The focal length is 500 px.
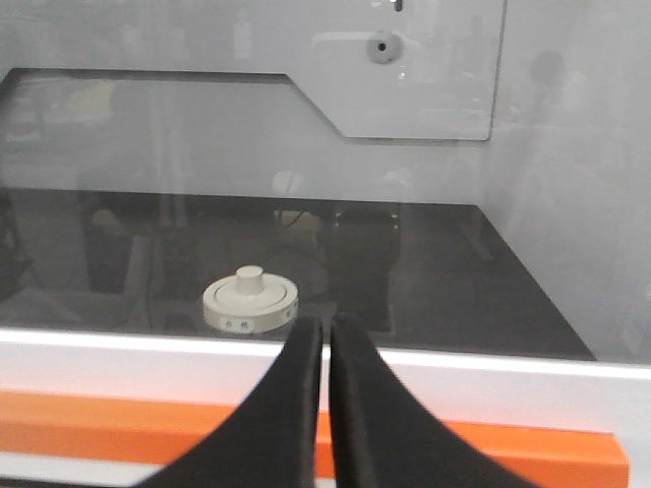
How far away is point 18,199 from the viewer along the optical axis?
945mm

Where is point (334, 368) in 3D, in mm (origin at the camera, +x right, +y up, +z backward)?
(1, -29, -102)

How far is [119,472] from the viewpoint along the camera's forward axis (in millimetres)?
290

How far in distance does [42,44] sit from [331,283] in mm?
708

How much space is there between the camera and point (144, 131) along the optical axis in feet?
3.172

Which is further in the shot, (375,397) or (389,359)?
(389,359)

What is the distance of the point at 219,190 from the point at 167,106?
184 mm

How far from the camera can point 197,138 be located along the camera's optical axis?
964 mm

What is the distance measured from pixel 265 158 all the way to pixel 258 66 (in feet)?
0.553

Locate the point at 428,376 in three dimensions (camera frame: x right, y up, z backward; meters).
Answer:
(0.054, -0.080, -0.270)

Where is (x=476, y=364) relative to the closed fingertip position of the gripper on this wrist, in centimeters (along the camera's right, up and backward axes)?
(7.9, -4.2, -14.6)

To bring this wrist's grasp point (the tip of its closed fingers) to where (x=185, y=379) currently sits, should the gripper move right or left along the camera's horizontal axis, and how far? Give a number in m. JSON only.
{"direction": "left", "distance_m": 0.079}

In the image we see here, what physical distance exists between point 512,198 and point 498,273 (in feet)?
0.571

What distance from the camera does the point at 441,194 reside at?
3.203ft

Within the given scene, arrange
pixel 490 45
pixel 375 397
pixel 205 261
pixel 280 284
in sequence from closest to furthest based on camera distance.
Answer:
pixel 375 397 < pixel 280 284 < pixel 205 261 < pixel 490 45

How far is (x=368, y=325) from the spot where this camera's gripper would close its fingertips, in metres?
0.442

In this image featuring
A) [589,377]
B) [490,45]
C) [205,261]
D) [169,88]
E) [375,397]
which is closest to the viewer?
[375,397]

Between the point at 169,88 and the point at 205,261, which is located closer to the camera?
the point at 205,261

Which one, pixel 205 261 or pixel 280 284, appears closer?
pixel 280 284

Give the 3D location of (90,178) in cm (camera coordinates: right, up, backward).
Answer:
(-47.5, 9.9, -101.2)

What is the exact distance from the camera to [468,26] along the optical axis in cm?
85.9

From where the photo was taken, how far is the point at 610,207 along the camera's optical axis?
1.663ft

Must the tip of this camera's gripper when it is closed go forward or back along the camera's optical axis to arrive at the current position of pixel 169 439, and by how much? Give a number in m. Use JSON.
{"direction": "forward", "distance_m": 0.148}

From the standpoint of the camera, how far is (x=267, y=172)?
0.980 metres

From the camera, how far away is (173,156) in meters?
0.981

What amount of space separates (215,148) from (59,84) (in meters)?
0.308

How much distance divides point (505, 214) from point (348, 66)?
371mm
